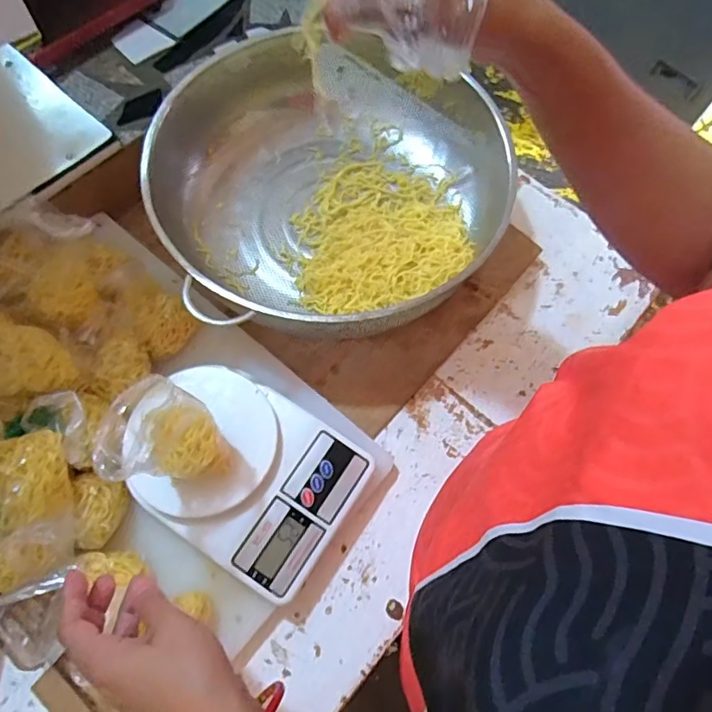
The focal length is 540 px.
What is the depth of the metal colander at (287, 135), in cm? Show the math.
Opposite edges: (140, 182), (517, 182)
Actual size ≈ 42.1 cm
Size in the image = 517 − 140 = 377 px
Distance = focal length × actual size ÷ size in the image = 540 × 42.1 ÷ 377 = 60.3 cm
